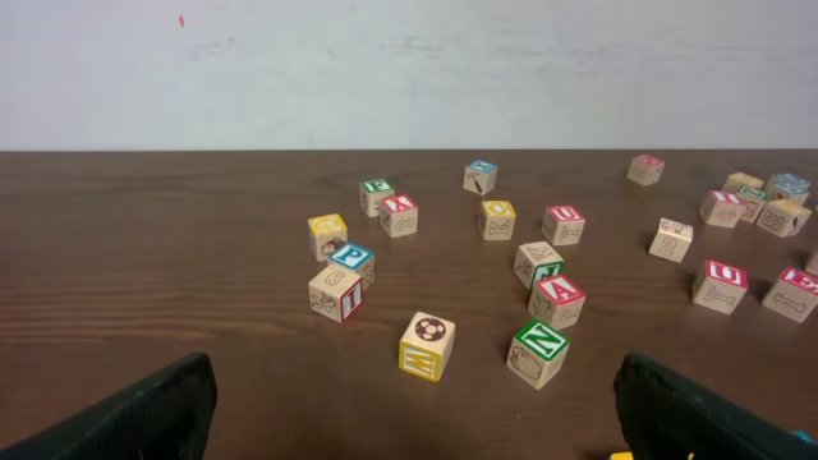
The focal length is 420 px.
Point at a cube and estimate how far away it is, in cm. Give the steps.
Position in the image: (427, 340)
Opposite edges: (416, 375), (435, 317)
Size in pixels = sqrt((435 - 416)^2 + (375 - 317)^2) = 61 px
True size ≈ 4.2 cm
Depth = focal length * true size / size in pixels = 420 * 4.2 / 61 = 28.9 cm
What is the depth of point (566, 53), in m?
0.572
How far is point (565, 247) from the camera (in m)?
0.425
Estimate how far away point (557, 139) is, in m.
0.644
